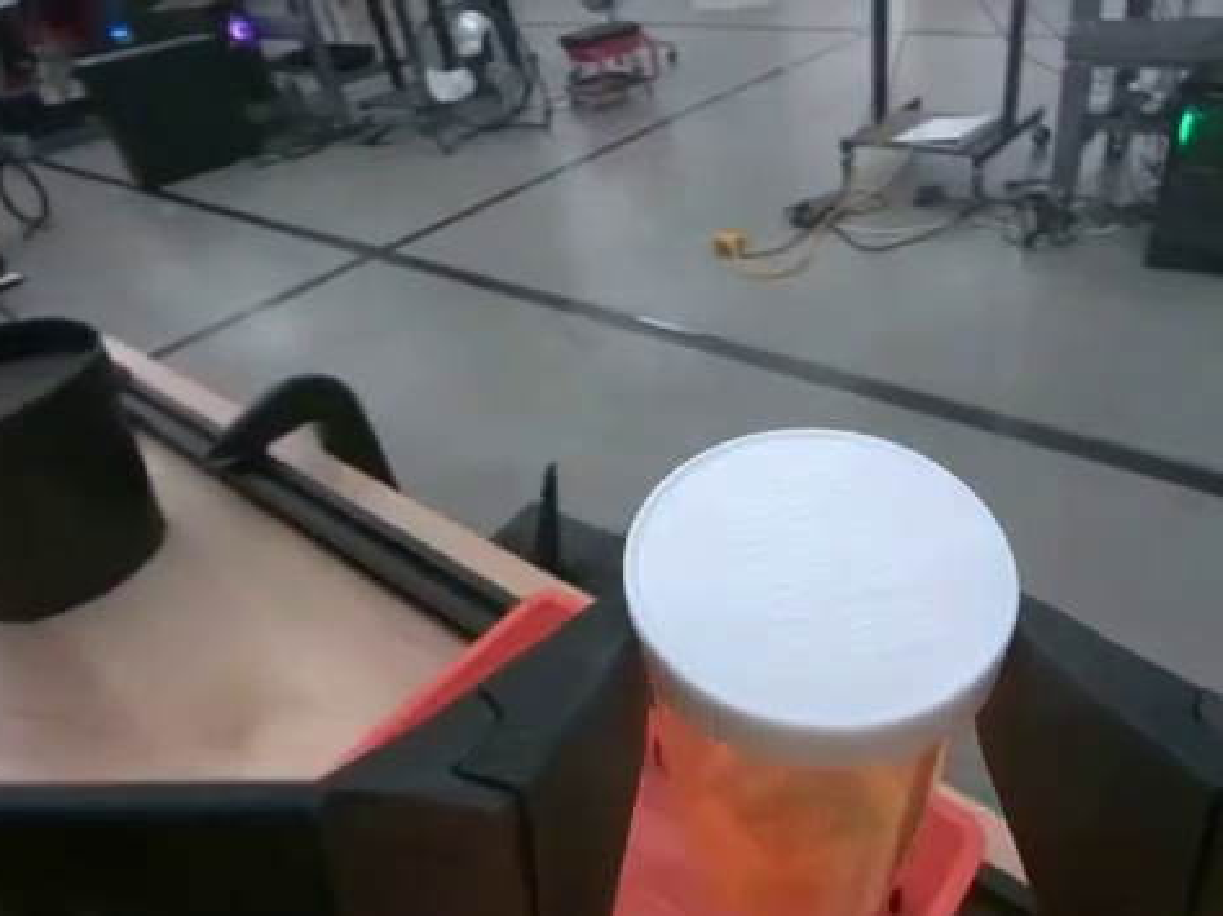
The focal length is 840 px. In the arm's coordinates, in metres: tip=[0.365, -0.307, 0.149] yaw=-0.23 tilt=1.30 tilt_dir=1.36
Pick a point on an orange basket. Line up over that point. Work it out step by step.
Orange basket: pixel (660, 894)
Where the gripper would land: (810, 614)
Error right in the image ≈ -0.042 m
Error up in the image ≈ 0.045 m, after correcting for the viewing angle (in raw pixels, the point is below the landing spot)
Image right, in the arm's axes = (cos(yaw), sin(yaw)) = (cos(-0.23), sin(-0.23)) = (0.974, -0.228)
Image up, in the arm's axes = (-sin(yaw), cos(yaw)) = (0.228, 0.974)
Move = error right × image right + error up × image up = -0.042 × (0.974, -0.228) + 0.045 × (0.228, 0.974) = (-0.031, 0.053) m
New position = tip + move = (0.365, -0.307) + (-0.031, 0.053) = (0.334, -0.254) m
Length of the move = √((-0.031)² + 0.053²) = 0.061 m
Lined up already (within 0.02 m)? 0.061 ≥ 0.02, so no
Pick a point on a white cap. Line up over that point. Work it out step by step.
White cap: pixel (820, 580)
Where the gripper would land: (810, 614)
Error right in the image ≈ 0.001 m
Error up in the image ≈ -0.011 m, after correcting for the viewing angle (in raw pixels, the point is above the landing spot)
Image right, in the arm's axes = (cos(yaw), sin(yaw)) = (cos(-0.23), sin(-0.23)) = (0.974, -0.228)
Image up, in the arm's axes = (-sin(yaw), cos(yaw)) = (0.228, 0.974)
Move = error right × image right + error up × image up = 0.001 × (0.974, -0.228) + (-0.011) × (0.228, 0.974) = (-0.002, -0.011) m
New position = tip + move = (0.365, -0.307) + (-0.002, -0.011) = (0.363, -0.318) m
Length of the move = √((-0.002)² + (-0.011)²) = 0.011 m
Lined up already (within 0.02 m)? 0.011 < 0.02, so yes
